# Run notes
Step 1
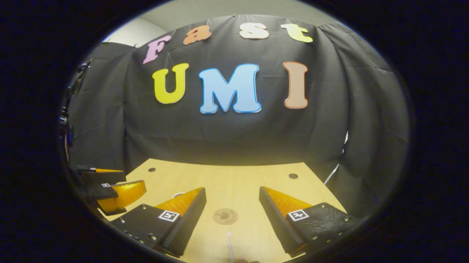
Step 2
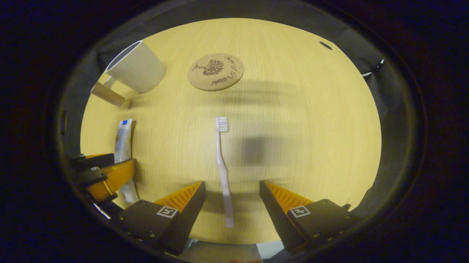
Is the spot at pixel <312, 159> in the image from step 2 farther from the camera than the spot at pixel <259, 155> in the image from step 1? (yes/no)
No

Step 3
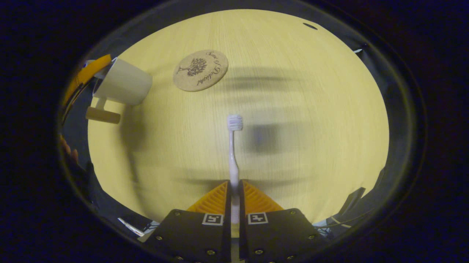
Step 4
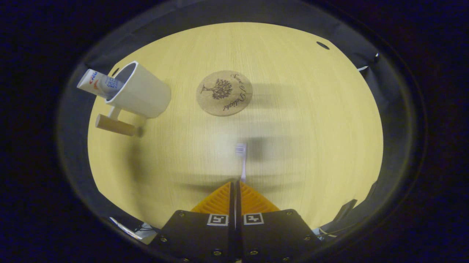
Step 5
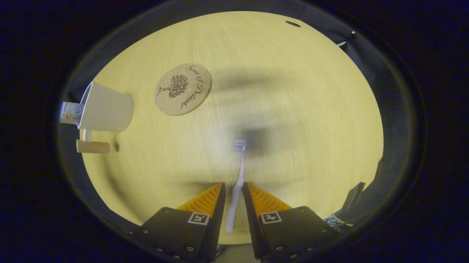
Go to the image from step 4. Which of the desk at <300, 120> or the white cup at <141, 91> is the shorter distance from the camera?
The white cup

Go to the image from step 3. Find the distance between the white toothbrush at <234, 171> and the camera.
5.7 inches

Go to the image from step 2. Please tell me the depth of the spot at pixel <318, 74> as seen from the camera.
6.6 inches

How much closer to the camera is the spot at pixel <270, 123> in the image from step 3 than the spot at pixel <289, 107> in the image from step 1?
17.7 inches

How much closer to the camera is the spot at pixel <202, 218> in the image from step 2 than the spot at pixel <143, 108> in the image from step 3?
1.1 inches

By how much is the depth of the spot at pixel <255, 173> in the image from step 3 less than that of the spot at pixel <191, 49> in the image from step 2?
1.4 inches

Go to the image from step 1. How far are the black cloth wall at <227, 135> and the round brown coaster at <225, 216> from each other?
19.7 inches

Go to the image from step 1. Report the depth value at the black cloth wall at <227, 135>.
27.7 inches

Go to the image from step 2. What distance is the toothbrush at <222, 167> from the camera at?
5.8 inches

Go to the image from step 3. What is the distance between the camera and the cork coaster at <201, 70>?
6.2 inches

